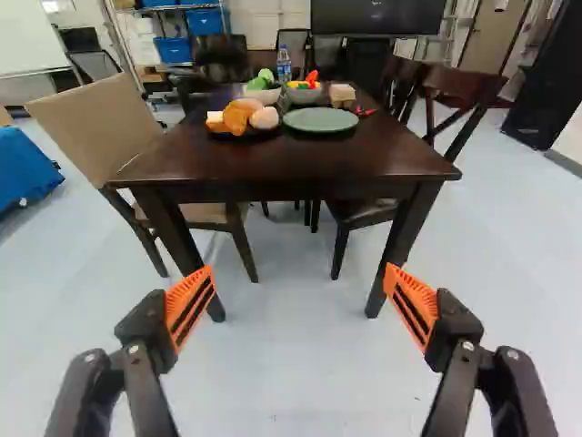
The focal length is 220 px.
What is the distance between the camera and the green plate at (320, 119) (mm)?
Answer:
Roughly 763 millimeters.
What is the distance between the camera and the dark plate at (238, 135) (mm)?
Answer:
Roughly 625 millimeters.
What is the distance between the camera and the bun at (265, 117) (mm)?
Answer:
Roughly 673 millimeters.
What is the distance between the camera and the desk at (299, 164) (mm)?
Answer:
Roughly 530 millimeters.
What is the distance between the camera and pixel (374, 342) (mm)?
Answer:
Roughly 912 millimeters.
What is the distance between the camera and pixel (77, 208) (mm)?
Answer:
Roughly 1651 millimeters.
